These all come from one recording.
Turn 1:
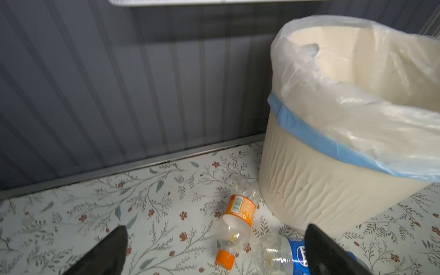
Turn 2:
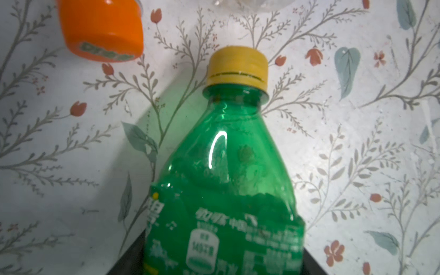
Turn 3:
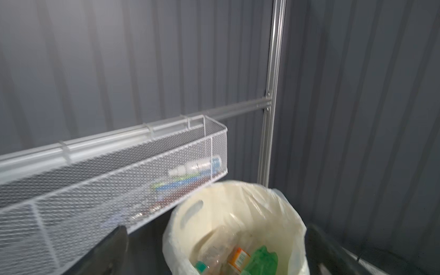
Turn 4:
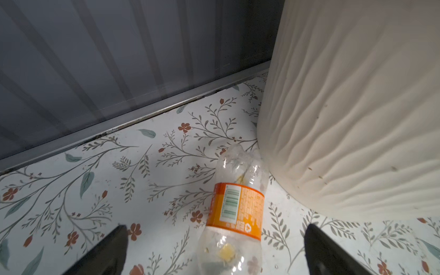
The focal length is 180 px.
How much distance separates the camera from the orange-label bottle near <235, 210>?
17.0 centimeters
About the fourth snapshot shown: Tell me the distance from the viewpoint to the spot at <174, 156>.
25.9 centimeters
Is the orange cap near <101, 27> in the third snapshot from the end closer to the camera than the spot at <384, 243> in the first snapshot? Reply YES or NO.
YES
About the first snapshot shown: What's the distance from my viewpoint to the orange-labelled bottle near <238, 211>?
33.8 centimeters
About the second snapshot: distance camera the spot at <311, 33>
12.0 centimeters
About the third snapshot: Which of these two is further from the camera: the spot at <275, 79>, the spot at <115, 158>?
The spot at <275, 79>
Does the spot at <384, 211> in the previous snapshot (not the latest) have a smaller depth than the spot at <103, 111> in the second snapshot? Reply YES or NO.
NO
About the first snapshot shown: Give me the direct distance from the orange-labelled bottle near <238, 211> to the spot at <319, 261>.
26.6 centimeters
